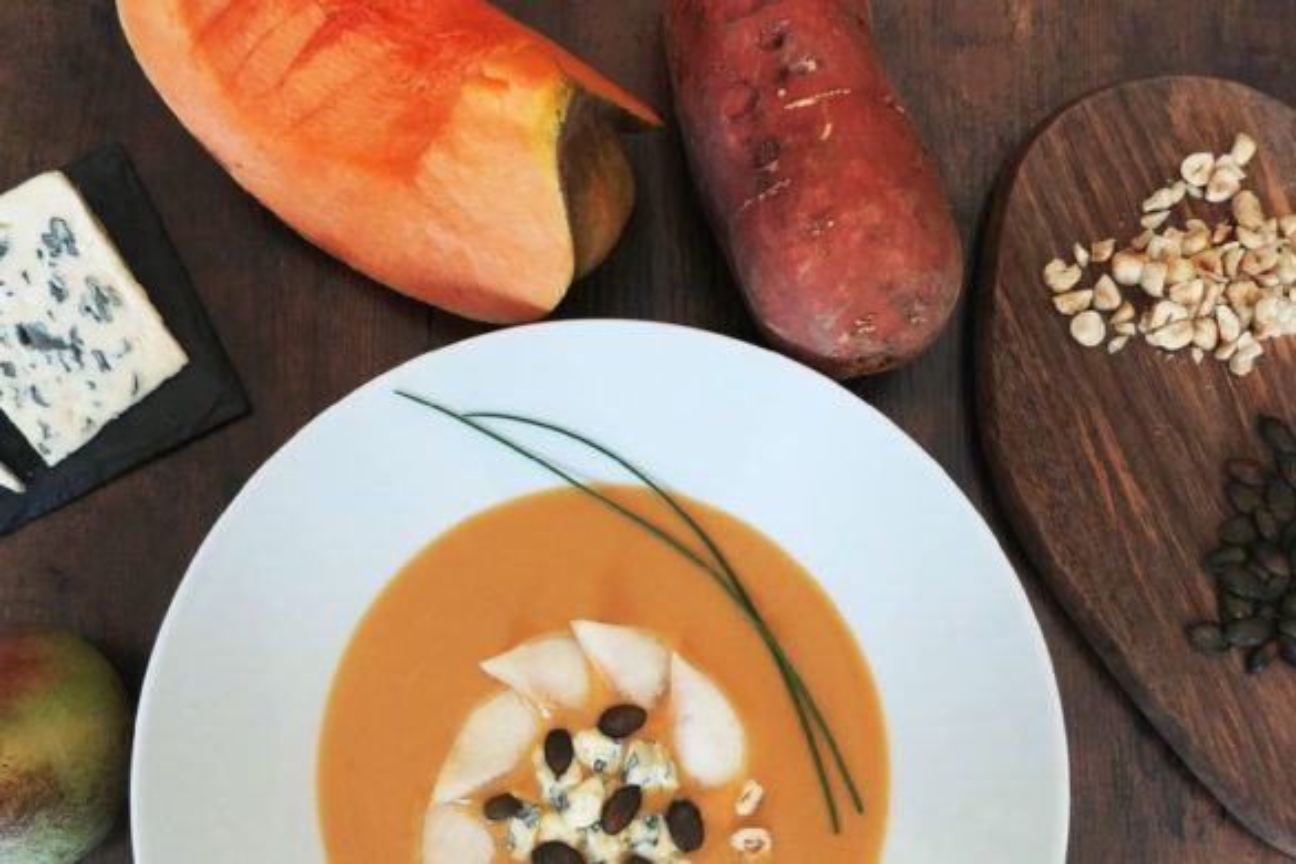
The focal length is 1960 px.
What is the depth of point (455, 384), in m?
0.538
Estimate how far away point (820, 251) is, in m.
0.530
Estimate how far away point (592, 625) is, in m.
0.544
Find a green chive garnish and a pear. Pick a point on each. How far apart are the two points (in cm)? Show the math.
Green chive garnish: pixel (712, 568), depth ≈ 55.0 cm
Pear: pixel (705, 727), depth ≈ 54.5 cm
Difference across the image ≈ 4.4 cm
Depth difference = 55.0 - 54.5 = 0.5 cm
Straight-line distance = √(difference across the image² + depth difference²) = √(4.4² + 0.5²) = 4.4 cm
